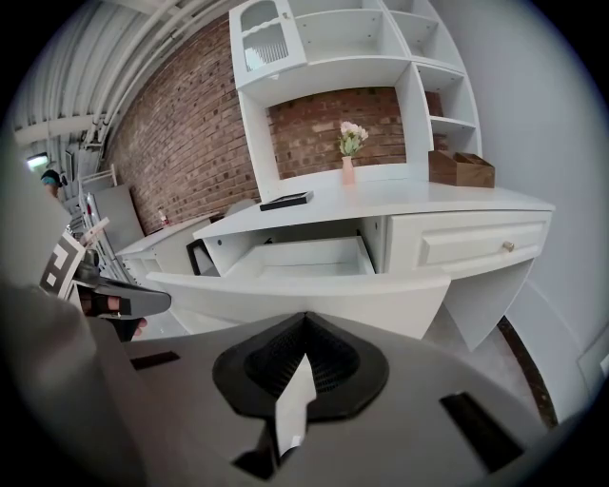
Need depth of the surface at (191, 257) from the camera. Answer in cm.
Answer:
About 74.1 cm
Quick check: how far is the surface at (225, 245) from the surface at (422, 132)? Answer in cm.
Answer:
About 81.8 cm
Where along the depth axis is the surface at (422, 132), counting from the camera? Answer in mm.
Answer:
About 391 mm
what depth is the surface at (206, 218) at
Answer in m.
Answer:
About 0.884 m
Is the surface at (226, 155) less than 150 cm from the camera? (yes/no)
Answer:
Yes
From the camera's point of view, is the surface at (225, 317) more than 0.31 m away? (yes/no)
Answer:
No
